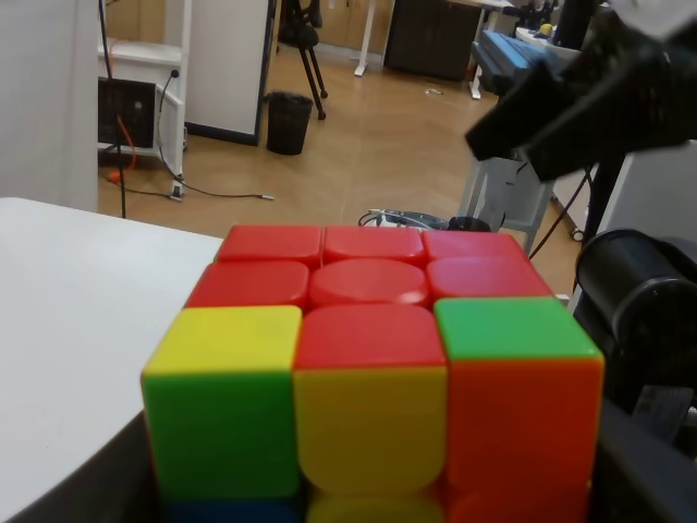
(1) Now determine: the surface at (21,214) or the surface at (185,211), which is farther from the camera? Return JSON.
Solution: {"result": "surface at (185,211)"}
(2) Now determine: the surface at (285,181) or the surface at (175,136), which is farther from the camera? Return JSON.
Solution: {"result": "surface at (285,181)"}
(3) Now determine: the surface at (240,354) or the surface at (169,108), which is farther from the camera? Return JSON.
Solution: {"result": "surface at (169,108)"}
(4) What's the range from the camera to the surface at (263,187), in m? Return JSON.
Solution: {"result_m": 2.69}
